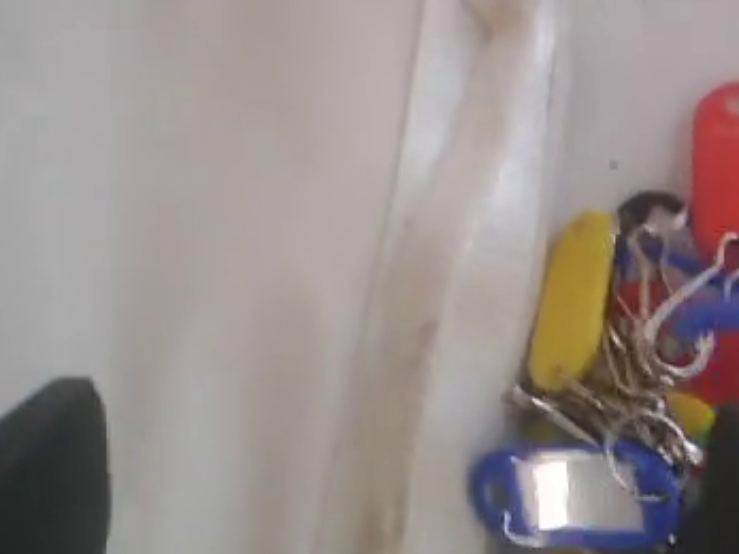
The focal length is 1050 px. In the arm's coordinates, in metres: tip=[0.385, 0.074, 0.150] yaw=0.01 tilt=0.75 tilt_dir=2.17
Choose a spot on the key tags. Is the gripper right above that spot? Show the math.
Key tags: at (648, 363)
Going straight down, the gripper lands at: (633, 466)
Gap right in the picture: about 0.001 m
Gap up in the picture: about 0.021 m
Picture right, in the arm's axes = (cos(yaw), sin(yaw)) = (cos(0.01), sin(0.01)) = (1.000, 0.010)
Picture up, in the arm's axes = (-sin(yaw), cos(yaw)) = (-0.010, 1.000)
Move = gap right * picture right + gap up * picture up = 0.001 * (1.000, 0.010) + 0.021 * (-0.010, 1.000) = (0.001, 0.021) m
Goal = tip + move = (0.385, 0.074) + (0.001, 0.021) = (0.386, 0.095) m
Distance to move = sqrt(0.001^2 + 0.021^2) = 0.021 m
Lined up (within 0.02 m)? 0.021 >= 0.02, so no
